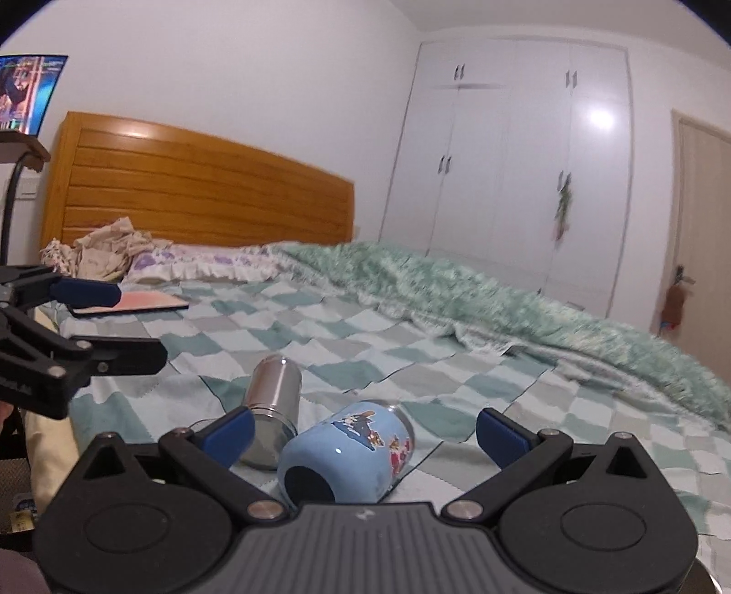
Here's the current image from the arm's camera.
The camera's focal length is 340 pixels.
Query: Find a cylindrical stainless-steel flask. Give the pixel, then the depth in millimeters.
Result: <274, 407>, 306 mm
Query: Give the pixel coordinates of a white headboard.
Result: not in the image
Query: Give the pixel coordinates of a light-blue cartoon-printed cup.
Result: <347, 450>
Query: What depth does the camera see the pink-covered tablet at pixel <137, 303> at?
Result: 660 mm
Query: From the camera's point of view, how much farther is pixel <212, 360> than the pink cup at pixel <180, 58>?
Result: not found
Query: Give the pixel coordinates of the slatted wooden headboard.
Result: <206, 188>
